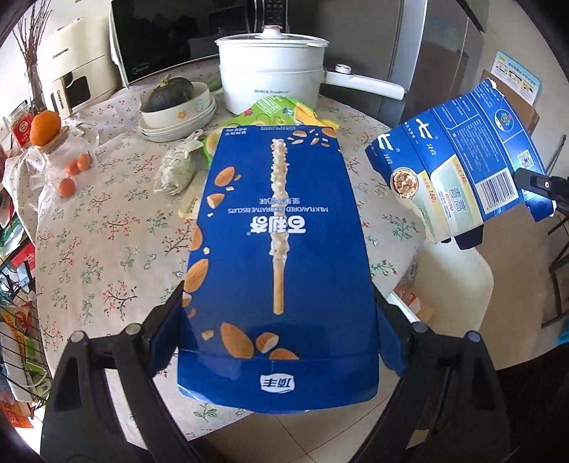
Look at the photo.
Quick one: the crumpled pale wrapper at 175,171 or the point at 231,196, which is farther out from the camera? The crumpled pale wrapper at 175,171.
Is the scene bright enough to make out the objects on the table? Yes, the table is well lit and its objects are easy to see.
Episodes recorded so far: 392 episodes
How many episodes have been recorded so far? 392 episodes
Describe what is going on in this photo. A gripper with dark jaws holds a blue carton decorated with almonds above a table with a pale cloth patterned with small sprigs. A second dark gripper at the right holds another blue carton at a tilt. A white pot with a long handle, stacked bowls, a green packet and a bag of reddish-orange round produce are also on the table.
